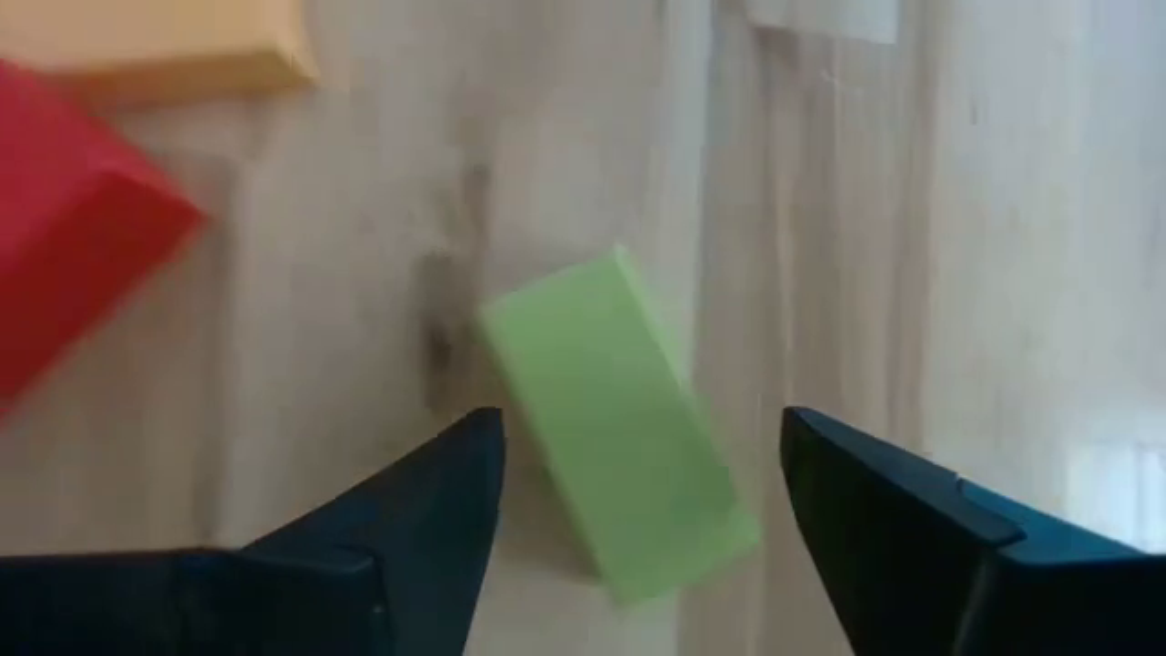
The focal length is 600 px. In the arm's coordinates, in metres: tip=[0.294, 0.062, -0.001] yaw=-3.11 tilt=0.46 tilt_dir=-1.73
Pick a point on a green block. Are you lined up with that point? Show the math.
Green block: at (616, 423)
Where the gripper would land: (651, 430)
Offset right in the image ≈ -0.007 m
Offset up in the image ≈ 0.001 m
Image right, in the arm's axes = (cos(yaw), sin(yaw)) = (cos(-3.11), sin(-3.11)) = (-1.000, -0.032)
Image up, in the arm's axes = (-sin(yaw), cos(yaw)) = (0.032, -1.000)
Move = offset right × image right + offset up × image up = -0.007 × (-1.000, -0.032) + 0.001 × (0.032, -1.000) = (0.007, -0.001) m
Target = tip + move = (0.294, 0.062) + (0.007, -0.001) = (0.301, 0.061) m
Distance to move = √(0.007² + (-0.001)²) = 0.007 m
Lined up (within 0.02 m)? 0.007 < 0.02, so yes
